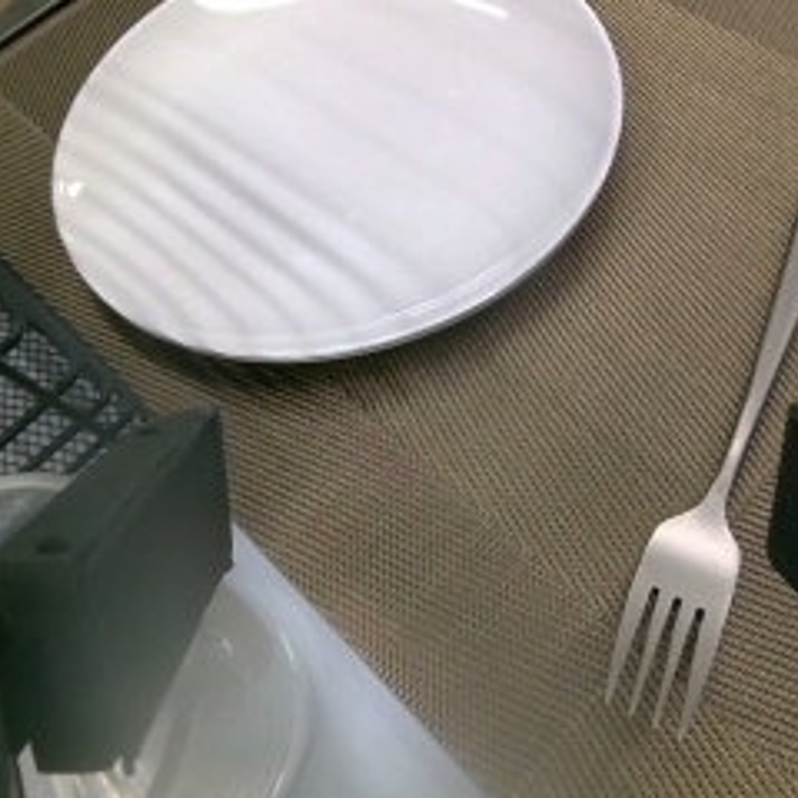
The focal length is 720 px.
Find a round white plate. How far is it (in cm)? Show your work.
Position in the image: (334, 157)
Edges: (54, 181), (600, 181)
Size in pixels = 600 − 54 = 546 px
Actual size ≈ 18.9 cm
Depth = focal length × actual size ÷ size in pixels = 720 × 18.9 ÷ 546 = 24.9 cm
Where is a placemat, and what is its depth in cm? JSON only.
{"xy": [463, 467], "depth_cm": 20.7}
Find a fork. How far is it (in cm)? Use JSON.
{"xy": [686, 573], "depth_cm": 18.4}
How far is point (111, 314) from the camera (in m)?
0.248
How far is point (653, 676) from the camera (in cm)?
17.7
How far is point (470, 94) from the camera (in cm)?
26.2
